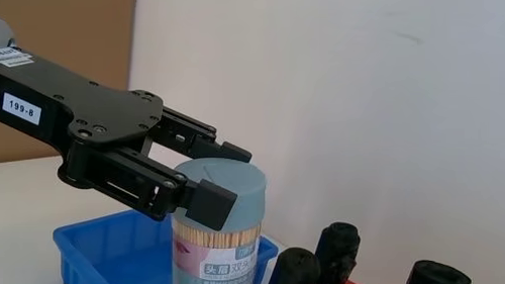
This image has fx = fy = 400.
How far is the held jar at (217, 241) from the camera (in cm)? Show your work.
Real size ≈ 4.3 cm
Edge pixels: (173, 237), (257, 245)
Apparent size = √((257 − 173)² + (245 − 237)²) = 84 px
Depth = focal length × real size ÷ apparent size = 400 × 4.3 ÷ 84 = 20.5 cm
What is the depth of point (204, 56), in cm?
72.8
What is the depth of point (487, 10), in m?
0.414
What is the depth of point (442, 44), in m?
0.448
